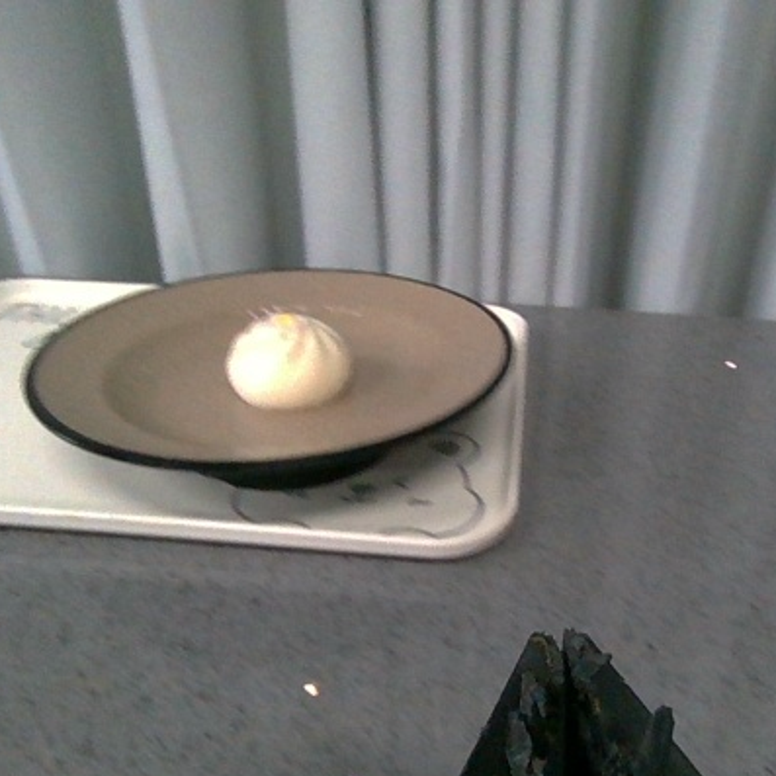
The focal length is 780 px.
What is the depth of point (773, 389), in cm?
48.3
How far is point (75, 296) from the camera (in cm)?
57.8
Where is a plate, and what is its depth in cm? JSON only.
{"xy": [128, 382], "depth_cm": 38.4}
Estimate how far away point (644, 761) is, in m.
0.074
